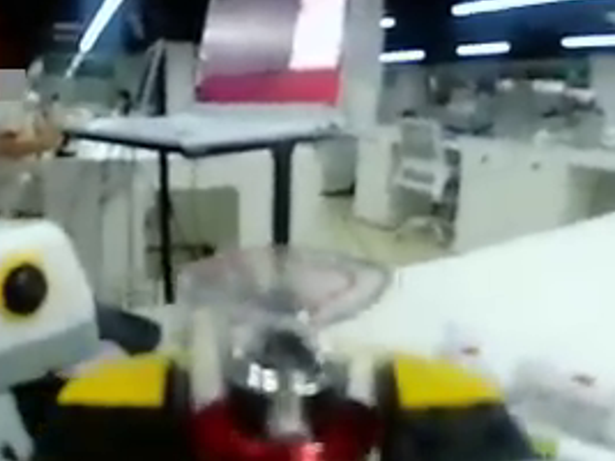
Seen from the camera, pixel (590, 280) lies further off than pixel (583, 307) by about 8.3 cm.
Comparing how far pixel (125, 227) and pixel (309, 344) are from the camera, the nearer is pixel (309, 344).
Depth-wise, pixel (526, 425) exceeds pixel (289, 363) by 18.2 cm.
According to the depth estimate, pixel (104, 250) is 176.1 cm from the camera.
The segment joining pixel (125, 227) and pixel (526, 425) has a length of 173.1 cm.
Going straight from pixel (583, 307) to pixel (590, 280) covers 10.7 cm.
